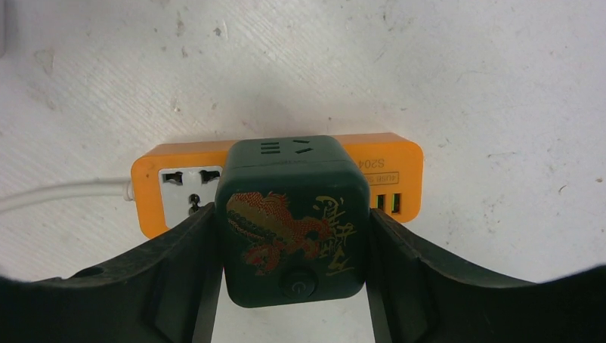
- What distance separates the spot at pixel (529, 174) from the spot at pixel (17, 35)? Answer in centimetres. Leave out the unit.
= 32.7
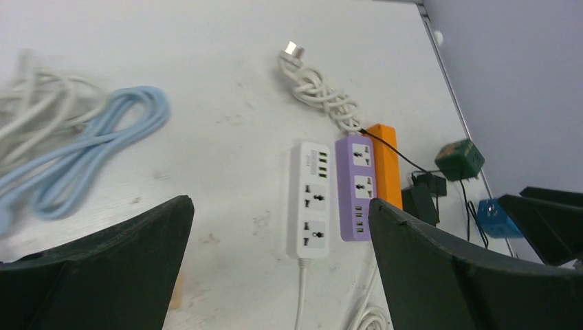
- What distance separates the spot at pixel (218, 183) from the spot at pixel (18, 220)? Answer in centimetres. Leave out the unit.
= 19.8
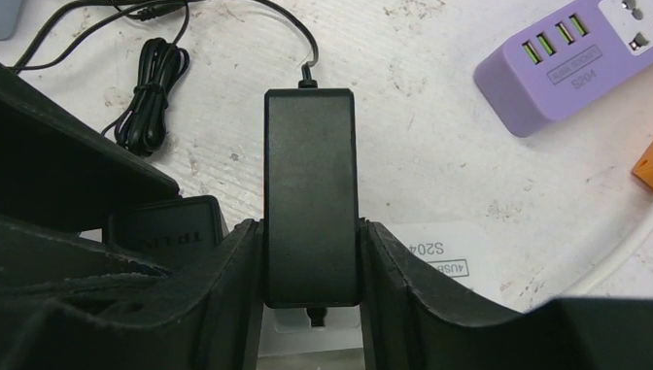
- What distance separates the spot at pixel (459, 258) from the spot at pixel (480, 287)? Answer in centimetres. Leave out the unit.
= 1.7
